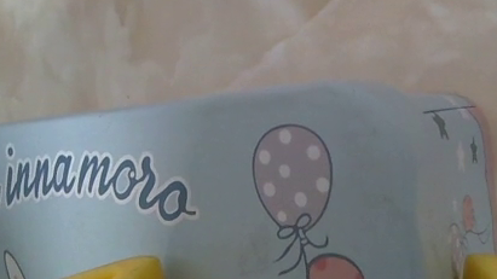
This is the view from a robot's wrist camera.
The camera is 0.14 metres above the table.
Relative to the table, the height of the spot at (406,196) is 0.07 metres.
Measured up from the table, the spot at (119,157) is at 0.07 metres.
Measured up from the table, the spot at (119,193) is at 0.07 metres.
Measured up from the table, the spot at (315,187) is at 0.07 metres.
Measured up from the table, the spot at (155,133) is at 0.07 metres.
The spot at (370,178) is 0.07 metres above the table.
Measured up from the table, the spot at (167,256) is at 0.07 metres.
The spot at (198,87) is 0.00 metres above the table.
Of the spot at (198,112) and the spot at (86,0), the spot at (86,0) is lower.
